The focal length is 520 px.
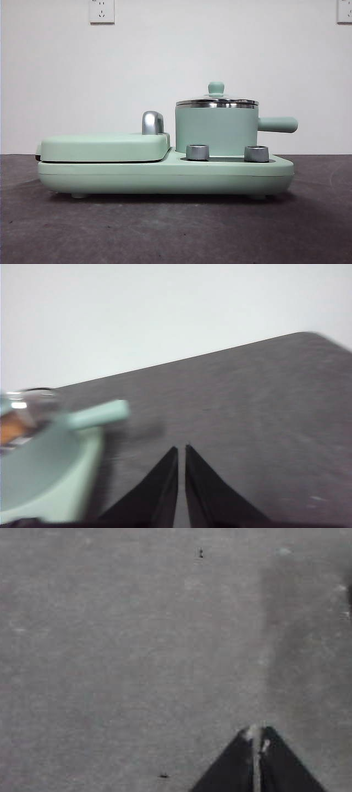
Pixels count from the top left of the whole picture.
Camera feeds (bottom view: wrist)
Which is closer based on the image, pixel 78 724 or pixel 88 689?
pixel 78 724

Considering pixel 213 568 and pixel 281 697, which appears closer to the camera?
pixel 281 697

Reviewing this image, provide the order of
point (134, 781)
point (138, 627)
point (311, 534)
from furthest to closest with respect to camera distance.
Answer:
point (311, 534) → point (138, 627) → point (134, 781)

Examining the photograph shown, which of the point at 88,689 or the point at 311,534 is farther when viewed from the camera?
the point at 311,534

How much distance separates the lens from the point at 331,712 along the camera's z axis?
29.3cm

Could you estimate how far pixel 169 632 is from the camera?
1.187ft

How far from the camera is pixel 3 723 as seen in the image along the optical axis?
300 mm

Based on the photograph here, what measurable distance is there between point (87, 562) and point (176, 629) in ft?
0.413

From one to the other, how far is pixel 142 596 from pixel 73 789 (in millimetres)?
175

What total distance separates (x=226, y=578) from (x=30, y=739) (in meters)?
0.203

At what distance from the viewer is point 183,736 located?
28.5 centimetres

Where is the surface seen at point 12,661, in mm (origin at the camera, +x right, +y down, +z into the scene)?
(-100, 0, 343)

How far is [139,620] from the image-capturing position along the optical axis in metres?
0.373

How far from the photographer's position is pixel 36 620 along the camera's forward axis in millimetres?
377

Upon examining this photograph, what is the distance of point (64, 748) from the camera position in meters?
0.283

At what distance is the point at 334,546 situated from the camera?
1.510 ft

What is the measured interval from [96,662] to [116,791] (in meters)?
0.102

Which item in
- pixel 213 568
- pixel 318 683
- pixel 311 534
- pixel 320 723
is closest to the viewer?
pixel 320 723

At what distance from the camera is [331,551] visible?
17.87 inches

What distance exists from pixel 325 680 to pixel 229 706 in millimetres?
64

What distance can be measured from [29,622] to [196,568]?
0.139 meters

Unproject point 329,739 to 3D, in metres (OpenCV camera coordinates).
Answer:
(0.083, 0.044, 0.276)

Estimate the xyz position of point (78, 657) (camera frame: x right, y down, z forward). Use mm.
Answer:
(-61, -2, 343)
